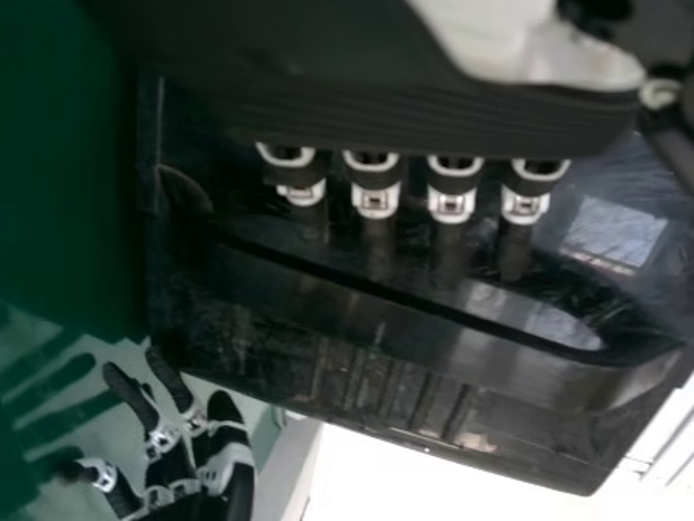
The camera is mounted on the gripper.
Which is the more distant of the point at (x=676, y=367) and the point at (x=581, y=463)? the point at (x=581, y=463)
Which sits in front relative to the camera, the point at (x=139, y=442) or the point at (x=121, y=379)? the point at (x=121, y=379)
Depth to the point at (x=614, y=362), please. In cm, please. approx. 20.3 centimeters
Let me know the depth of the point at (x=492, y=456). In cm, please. approx. 26.9 centimeters
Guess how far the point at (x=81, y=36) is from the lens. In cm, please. approx. 19.3 centimeters
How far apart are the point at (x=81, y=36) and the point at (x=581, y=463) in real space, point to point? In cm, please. approx. 27.3 centimeters
